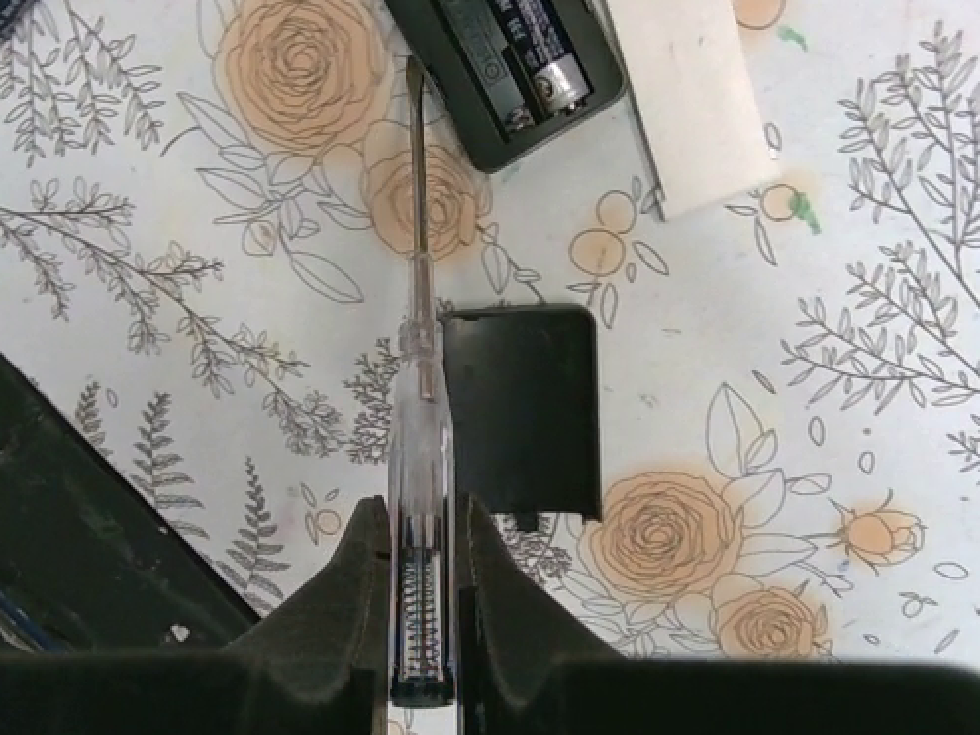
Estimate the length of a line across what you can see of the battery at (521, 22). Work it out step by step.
Physical size ≈ 1.1 cm
Edges: (503, 31), (552, 7)
Size in the image = sqrt((552 - 503)^2 + (31 - 7)^2) = 55 px
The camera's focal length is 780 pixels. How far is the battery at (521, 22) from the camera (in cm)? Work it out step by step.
Depth = focal length * physical size / size in the image = 780 * 1.1 / 55 = 15.6 cm
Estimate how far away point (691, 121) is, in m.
0.171
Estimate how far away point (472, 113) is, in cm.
16.6
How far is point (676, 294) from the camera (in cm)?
18.5
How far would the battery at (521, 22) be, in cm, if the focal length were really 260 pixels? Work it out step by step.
Depth = focal length * physical size / size in the image = 260 * 1.1 / 55 = 5.2 cm
